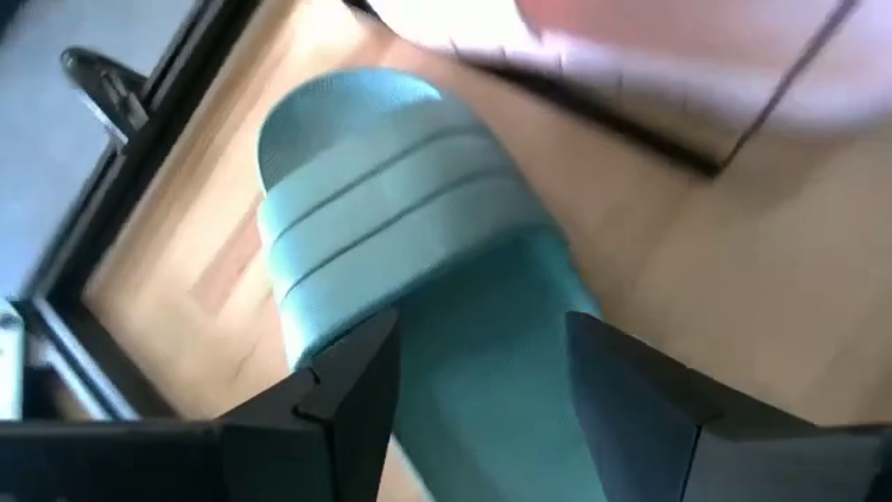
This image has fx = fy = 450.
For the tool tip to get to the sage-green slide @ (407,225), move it 0.9 inches to the left, 0.6 inches up and 1.6 inches forward.
